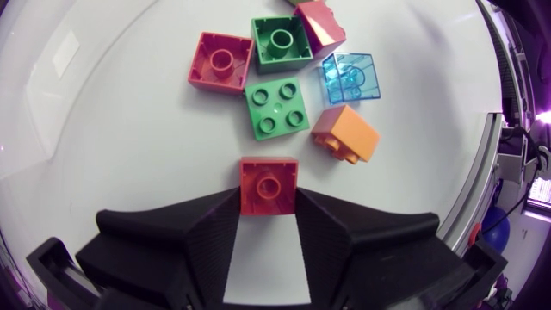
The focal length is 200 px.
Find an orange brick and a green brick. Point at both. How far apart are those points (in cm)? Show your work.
Orange brick: pixel (343, 133), depth ~ 10.2 cm
Green brick: pixel (274, 97), depth ~ 10.9 cm
Offset in the image plane ~ 4.3 cm
Depth offset = 10.9 - 10.2 = 0.7 cm
Distance = sqrt(offset in the image plane**2 + depth offset**2) = sqrt(4.3**2 + 0.7**2) = 4.4 cm
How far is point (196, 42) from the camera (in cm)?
11.8
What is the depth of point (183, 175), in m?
0.12
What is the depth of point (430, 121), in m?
0.15
